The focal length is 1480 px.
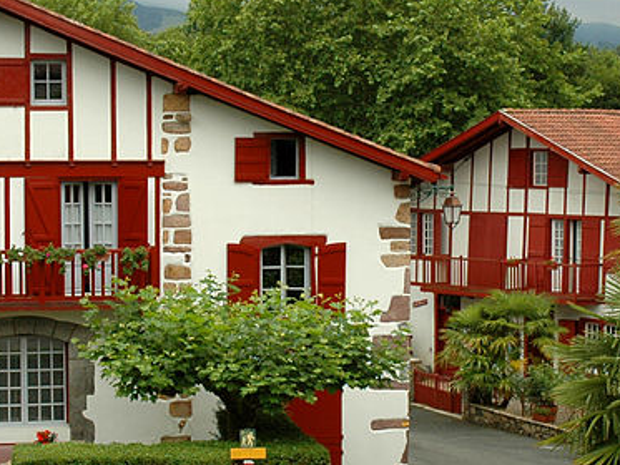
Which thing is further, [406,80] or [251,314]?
[406,80]

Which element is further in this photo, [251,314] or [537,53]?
[537,53]

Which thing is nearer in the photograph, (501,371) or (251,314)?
(251,314)

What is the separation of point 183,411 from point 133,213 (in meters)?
3.49

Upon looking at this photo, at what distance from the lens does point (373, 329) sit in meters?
25.8

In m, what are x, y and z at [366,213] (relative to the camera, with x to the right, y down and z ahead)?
(0.98, -0.33, 25.62)

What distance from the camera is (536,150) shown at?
3961 centimetres

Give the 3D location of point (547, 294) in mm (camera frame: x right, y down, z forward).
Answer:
(6202, 1628, 38664)

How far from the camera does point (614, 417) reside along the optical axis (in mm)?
15789

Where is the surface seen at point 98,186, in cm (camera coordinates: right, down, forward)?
(-365, -79, 2556)

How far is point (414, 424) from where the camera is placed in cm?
3632

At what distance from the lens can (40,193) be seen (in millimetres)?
25065

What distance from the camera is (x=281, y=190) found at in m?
25.5

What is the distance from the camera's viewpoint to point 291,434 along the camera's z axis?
22483mm

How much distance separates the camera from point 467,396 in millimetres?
37555

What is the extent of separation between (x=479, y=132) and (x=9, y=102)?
18.6m

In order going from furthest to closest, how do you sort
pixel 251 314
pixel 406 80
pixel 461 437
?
pixel 406 80
pixel 461 437
pixel 251 314

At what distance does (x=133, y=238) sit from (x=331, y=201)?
3.46 meters

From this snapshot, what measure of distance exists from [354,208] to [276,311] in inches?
142

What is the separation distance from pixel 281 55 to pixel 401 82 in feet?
15.0

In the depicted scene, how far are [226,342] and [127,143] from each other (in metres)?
5.29

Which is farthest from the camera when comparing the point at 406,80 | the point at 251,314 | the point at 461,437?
the point at 406,80

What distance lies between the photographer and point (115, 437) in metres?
25.2
